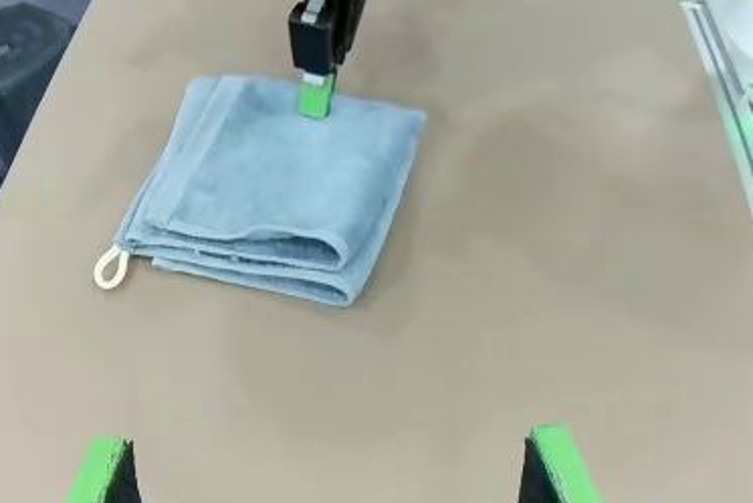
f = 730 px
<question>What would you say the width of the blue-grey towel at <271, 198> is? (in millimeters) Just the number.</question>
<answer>182</answer>
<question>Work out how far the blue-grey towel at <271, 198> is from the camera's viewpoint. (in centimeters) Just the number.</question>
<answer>52.2</answer>
